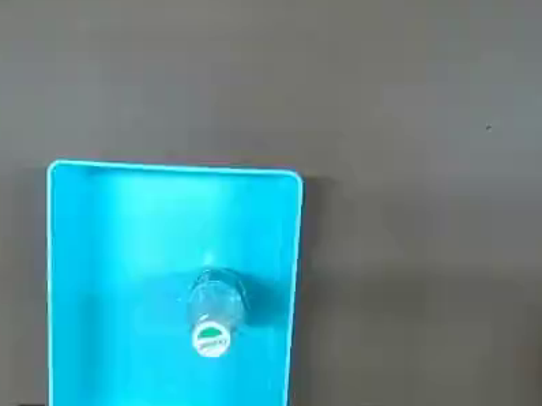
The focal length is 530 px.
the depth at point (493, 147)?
0.610 m
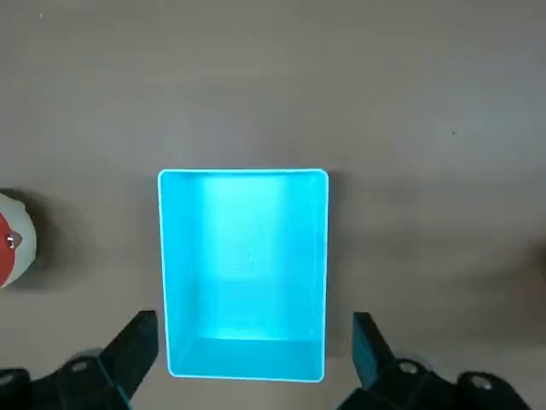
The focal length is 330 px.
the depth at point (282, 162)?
0.558 m
